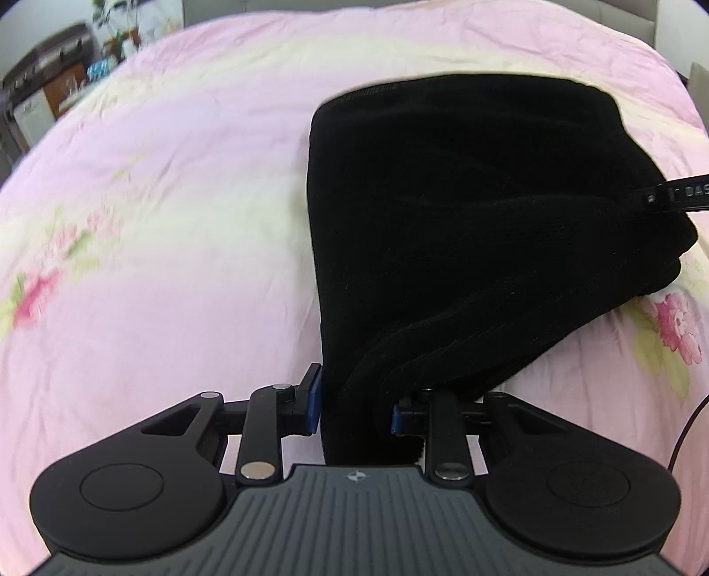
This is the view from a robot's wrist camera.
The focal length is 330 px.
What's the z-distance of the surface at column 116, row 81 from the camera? About 49 cm from the camera.
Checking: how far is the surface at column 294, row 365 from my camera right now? Roughly 16 cm.
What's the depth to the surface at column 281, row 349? Around 16 cm.
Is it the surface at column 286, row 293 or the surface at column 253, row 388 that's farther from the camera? The surface at column 286, row 293 lies farther out.
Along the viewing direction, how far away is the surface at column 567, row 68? 47 cm or so.
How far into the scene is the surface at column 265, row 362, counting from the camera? Its depth is about 16 cm.
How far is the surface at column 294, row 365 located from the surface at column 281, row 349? About 1 cm.
